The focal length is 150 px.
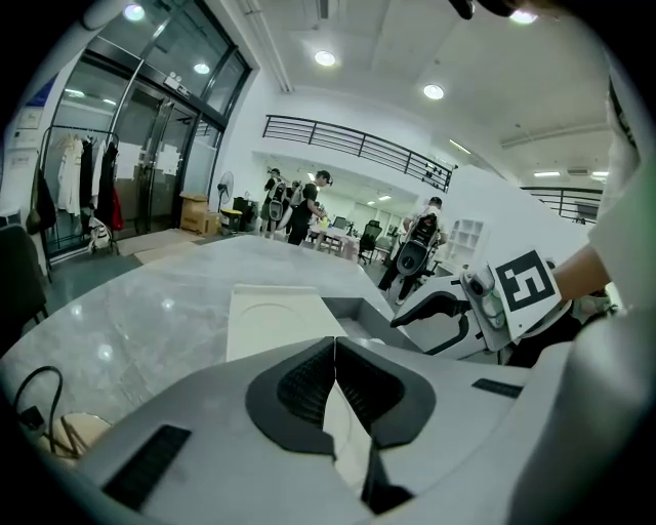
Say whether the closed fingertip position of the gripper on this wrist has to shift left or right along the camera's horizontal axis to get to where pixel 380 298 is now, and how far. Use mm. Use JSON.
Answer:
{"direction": "right", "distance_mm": 154}

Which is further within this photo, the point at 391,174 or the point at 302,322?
the point at 391,174

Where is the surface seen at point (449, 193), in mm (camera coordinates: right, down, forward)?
(3495, -2071, 3703)

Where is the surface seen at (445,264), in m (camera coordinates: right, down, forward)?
(2.540, 0.018, 2.999)

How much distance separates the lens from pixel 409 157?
380.2 centimetres

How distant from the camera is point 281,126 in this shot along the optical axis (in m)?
3.629

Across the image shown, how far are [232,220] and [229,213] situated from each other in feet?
0.568

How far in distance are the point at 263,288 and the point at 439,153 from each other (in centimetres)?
732.8

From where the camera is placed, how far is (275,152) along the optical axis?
12.181 ft

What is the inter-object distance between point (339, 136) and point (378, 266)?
12.750ft

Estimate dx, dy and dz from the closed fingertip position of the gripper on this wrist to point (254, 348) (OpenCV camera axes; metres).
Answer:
(-0.079, 0.025, 0.015)

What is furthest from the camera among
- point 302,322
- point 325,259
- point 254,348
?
point 325,259

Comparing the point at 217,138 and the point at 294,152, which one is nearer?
the point at 217,138

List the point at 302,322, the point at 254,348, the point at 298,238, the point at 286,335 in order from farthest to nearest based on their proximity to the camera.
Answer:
the point at 298,238, the point at 302,322, the point at 286,335, the point at 254,348

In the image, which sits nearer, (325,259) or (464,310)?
(464,310)

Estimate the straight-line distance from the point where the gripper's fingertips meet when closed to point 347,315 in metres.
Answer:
0.227

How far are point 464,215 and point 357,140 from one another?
3.561m

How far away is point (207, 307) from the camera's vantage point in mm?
235

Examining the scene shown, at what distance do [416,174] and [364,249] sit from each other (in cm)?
295.7

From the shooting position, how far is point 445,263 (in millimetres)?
3029

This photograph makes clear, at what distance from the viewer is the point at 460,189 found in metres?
3.255

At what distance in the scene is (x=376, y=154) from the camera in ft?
12.754

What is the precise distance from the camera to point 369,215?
5999 mm

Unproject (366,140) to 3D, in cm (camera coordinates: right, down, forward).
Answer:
(101.2, -350.8, 371.3)

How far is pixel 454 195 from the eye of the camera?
3475 millimetres

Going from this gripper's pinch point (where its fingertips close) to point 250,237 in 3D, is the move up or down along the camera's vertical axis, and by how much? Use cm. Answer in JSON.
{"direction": "up", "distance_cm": 18.5}

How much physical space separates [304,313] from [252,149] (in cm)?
523.9
